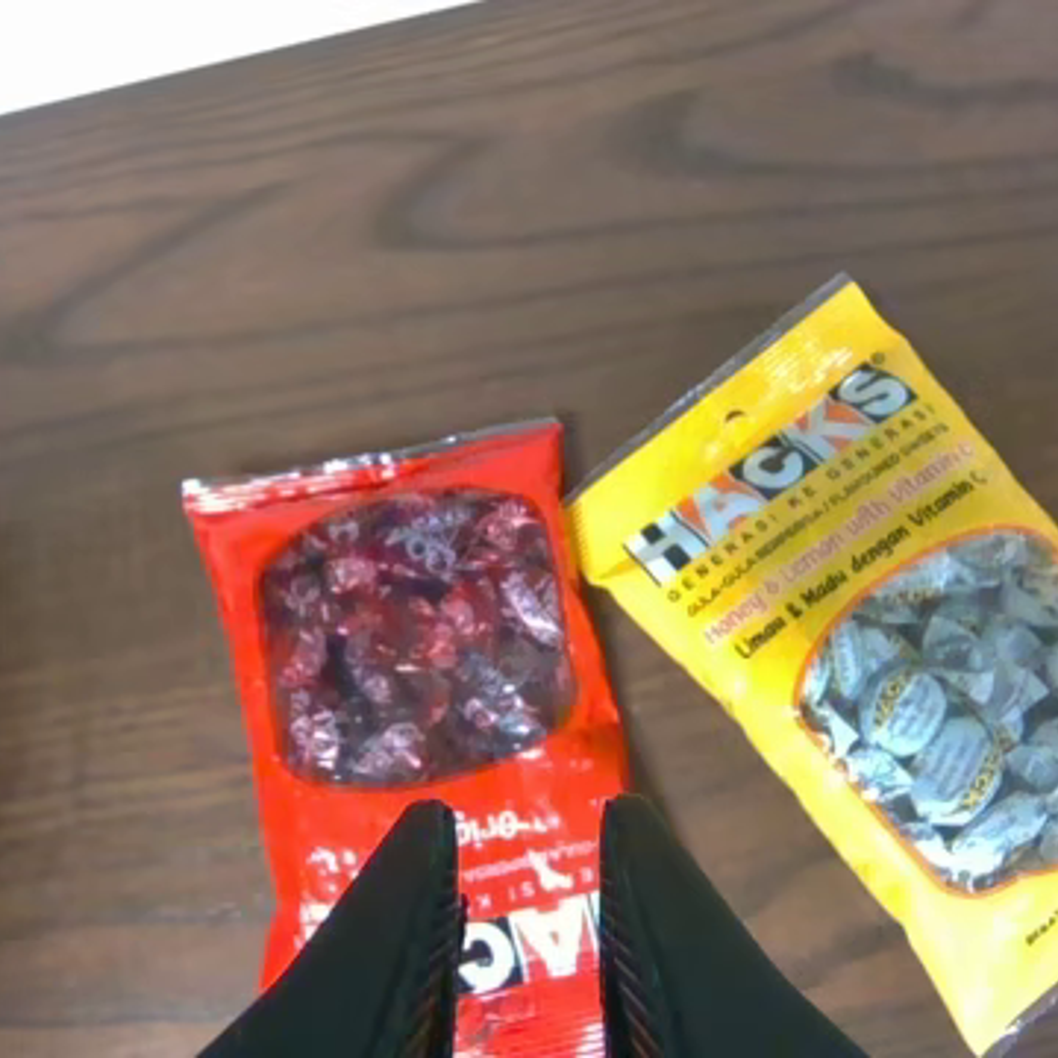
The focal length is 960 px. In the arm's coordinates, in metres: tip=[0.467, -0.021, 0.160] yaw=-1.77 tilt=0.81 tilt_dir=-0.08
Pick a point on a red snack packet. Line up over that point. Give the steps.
Red snack packet: at (415, 656)
Spot straight below the gripper: (597, 888)
Offset right in the image ≈ -0.045 m
Offset up in the image ≈ 0.056 m
Image right, in the arm's axes = (cos(yaw), sin(yaw)) = (cos(-1.77), sin(-1.77)) = (-0.198, -0.980)
Image up, in the arm's axes = (-sin(yaw), cos(yaw)) = (0.980, -0.198)
Move = offset right × image right + offset up × image up = -0.045 × (-0.198, -0.980) + 0.056 × (0.980, -0.198) = (0.064, 0.033) m
New position = tip + move = (0.467, -0.021) + (0.064, 0.033) = (0.531, 0.012) m
Length of the move = √(0.064² + 0.033²) = 0.072 m
Lined up before moving (within 0.02 m)? 0.072 ≥ 0.02, so no
